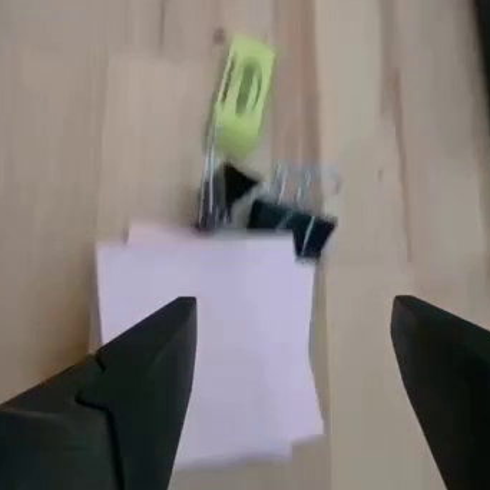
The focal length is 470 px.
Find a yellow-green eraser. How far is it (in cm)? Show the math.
Pixel: (244, 85)
Edge pixels: (216, 93), (264, 103)
Size in the image = √((264 − 216)² + (103 − 93)²) = 49 px
Real size ≈ 2.2 cm
Distance = focal length × real size ÷ size in the image = 470 × 2.2 ÷ 49 = 21.1 cm
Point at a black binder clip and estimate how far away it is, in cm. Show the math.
Pixel: (280, 214)
Edge pixels: (271, 190), (335, 225)
Size in the image = √((335 − 271)² + (225 − 190)²) = 73 px
Real size ≈ 3.2 cm
Distance = focal length × real size ÷ size in the image = 470 × 3.2 ÷ 73 = 20.6 cm
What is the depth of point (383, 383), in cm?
20.8
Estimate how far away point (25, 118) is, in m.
0.166
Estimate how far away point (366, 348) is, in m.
0.207
